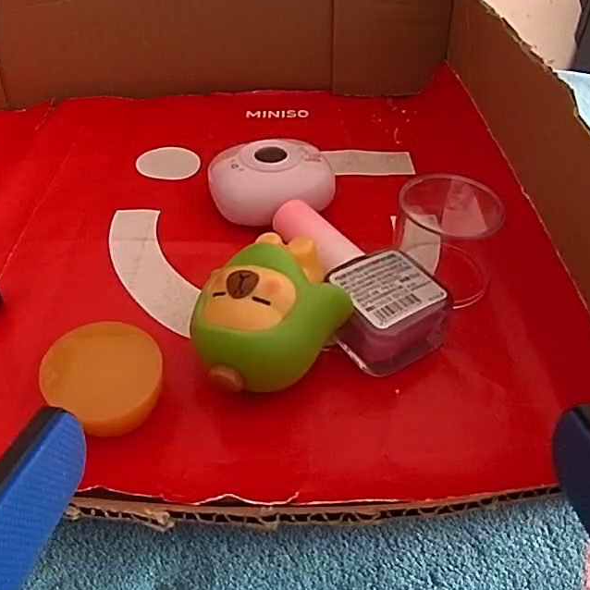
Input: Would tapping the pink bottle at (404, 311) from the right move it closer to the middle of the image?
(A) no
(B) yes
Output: (B)
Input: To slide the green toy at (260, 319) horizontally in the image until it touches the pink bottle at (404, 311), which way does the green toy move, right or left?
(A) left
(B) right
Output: (B)
